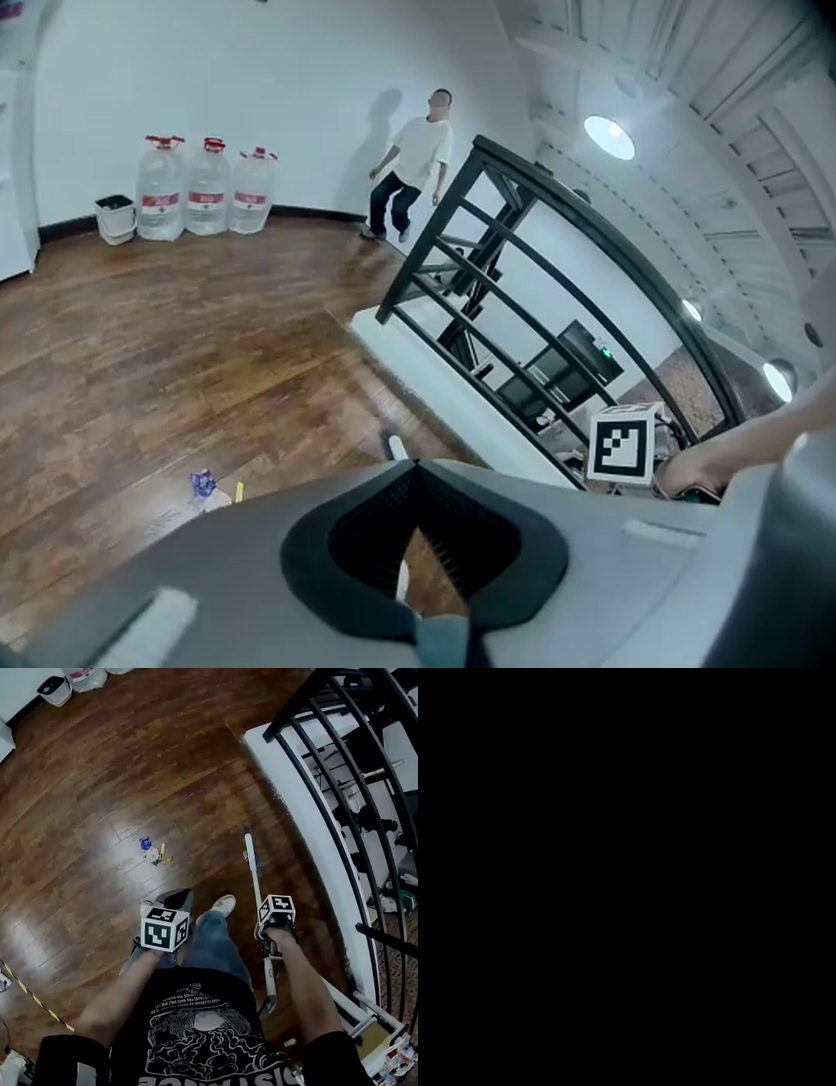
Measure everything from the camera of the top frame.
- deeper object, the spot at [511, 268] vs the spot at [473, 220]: The spot at [511, 268]
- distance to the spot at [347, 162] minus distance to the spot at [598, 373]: -323 cm
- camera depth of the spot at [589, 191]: 388 cm
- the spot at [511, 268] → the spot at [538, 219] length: 113 cm
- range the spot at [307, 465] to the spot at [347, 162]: 224 cm
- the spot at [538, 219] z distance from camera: 395 cm
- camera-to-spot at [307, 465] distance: 59 cm
